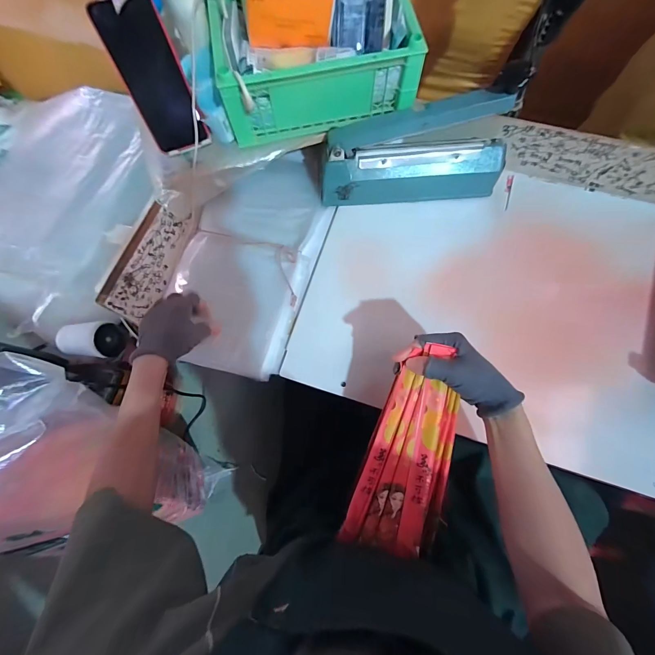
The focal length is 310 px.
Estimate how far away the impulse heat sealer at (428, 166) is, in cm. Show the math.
Endpoints: (324, 159), (505, 147)
True span ≈ 29.6 cm
Apparent span = √((505 − 324)² + (159 − 147)²) = 181 px
Distance = focal length × true span / apparent span = 310 × 29.6 / 181 = 50.7 cm
